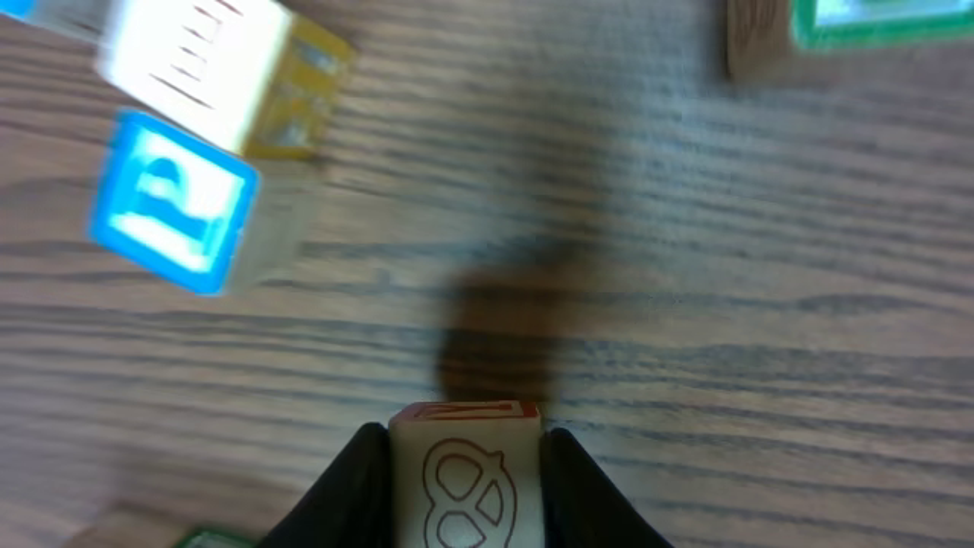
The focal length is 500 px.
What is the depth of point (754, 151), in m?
0.11
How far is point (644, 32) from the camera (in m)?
0.11
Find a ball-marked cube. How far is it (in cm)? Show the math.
Pixel: (204, 213)
Endpoints: (180, 283), (220, 150)
Size in pixels = √((220 − 180)² + (283 − 150)²) = 139 px
Physical size ≈ 2.9 cm
Depth = focal length × physical size ÷ size in pixels = 500 × 2.9 ÷ 139 = 10.4 cm
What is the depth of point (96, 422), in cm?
15.0
